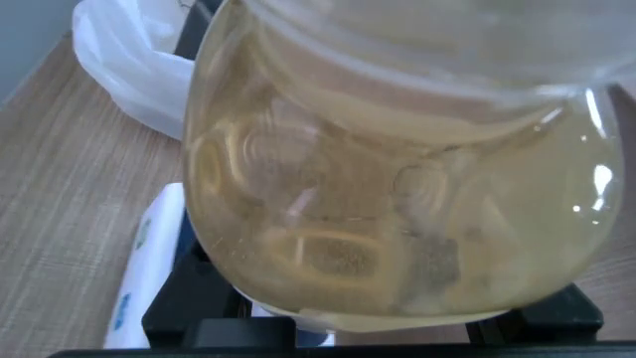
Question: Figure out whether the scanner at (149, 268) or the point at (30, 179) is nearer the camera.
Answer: the scanner at (149, 268)

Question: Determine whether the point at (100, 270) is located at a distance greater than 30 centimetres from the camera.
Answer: no

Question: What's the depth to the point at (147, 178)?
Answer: 23.9 centimetres

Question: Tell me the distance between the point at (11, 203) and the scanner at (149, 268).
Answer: 9.9 centimetres

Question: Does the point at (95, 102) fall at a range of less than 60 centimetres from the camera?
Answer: yes

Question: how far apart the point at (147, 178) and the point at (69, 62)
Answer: 11.6 centimetres

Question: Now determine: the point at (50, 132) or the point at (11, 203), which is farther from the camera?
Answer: the point at (50, 132)

